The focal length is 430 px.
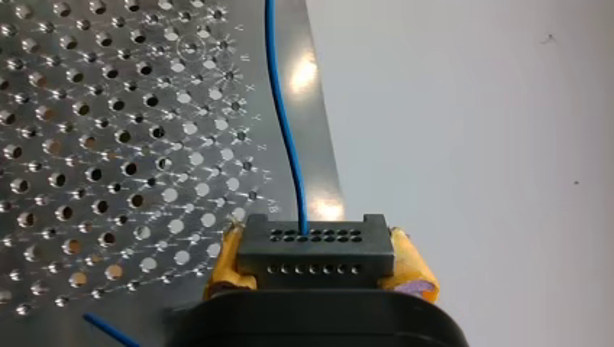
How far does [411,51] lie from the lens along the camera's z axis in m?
0.333

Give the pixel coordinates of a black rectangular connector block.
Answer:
(319,234)

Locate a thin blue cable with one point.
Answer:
(284, 123)

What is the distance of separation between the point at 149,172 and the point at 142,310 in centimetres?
8.4

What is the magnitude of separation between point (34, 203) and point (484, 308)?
32.9 cm

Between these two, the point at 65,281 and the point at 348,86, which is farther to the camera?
the point at 348,86

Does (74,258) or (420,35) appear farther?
(420,35)

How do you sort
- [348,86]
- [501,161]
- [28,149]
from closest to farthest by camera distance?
1. [28,149]
2. [348,86]
3. [501,161]

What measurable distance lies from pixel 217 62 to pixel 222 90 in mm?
18

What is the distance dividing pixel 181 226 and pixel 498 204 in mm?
248

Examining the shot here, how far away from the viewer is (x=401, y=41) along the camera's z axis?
0.330 metres

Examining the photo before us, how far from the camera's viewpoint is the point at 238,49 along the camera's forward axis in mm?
288

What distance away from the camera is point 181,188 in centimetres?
27.5

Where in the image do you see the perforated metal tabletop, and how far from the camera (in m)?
[87,145], 0.264 m

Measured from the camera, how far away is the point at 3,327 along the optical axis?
0.247m

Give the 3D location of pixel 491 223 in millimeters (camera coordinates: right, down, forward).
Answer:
(147, 30, 353)

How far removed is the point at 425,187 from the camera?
336 mm

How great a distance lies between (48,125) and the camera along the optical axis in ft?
0.846

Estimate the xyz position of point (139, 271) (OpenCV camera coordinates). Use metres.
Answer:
(-0.103, 0.052, 0.267)

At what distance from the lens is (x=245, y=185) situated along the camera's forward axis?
0.286 metres
